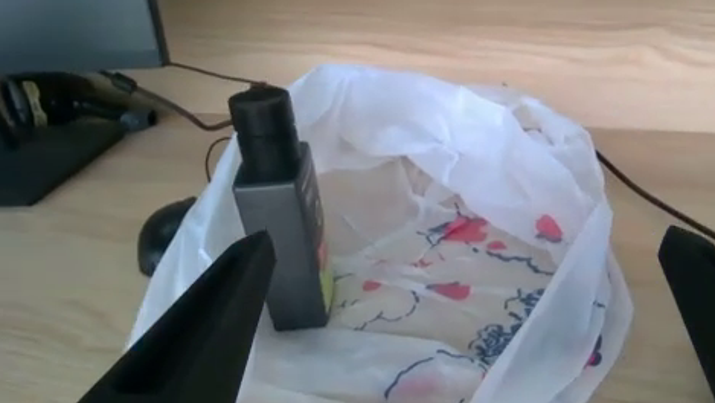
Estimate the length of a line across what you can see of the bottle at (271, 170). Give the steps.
Real size ≈ 14.2 cm
Opposite edges: (255, 86), (302, 327)
Apparent size = √((302 - 255)² + (327 - 86)²) = 246 px
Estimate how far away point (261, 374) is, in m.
0.274
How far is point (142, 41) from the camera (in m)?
0.454
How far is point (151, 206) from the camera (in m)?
0.466
